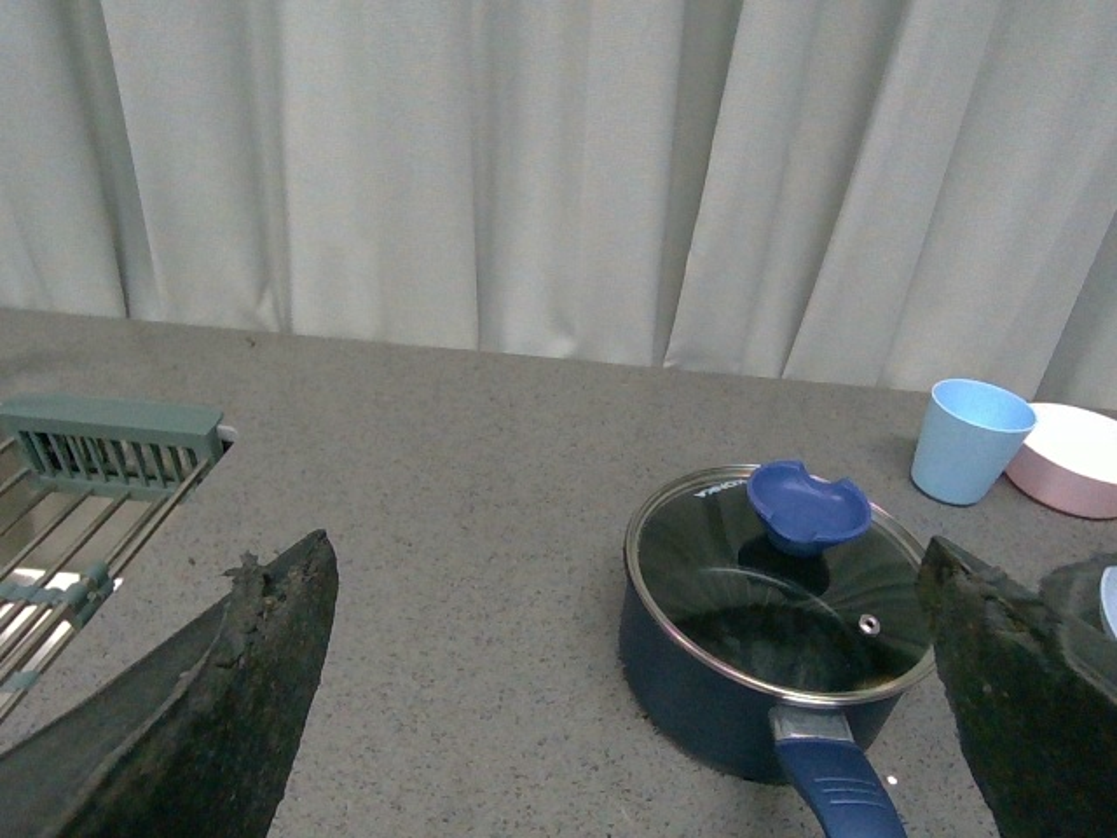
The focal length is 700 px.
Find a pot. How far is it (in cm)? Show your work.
Position in the image: (707, 653)
Edges: (621, 621), (926, 675)
Size in pixels = sqrt((926 - 621)**2 + (675 - 621)**2) = 310 px
Actual size ~ 14.9 cm
Depth = focal length * actual size / size in pixels = 700 * 14.9 / 310 = 33.6 cm
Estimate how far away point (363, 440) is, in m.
0.60
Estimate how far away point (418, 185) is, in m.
0.65
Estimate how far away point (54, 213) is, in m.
0.69
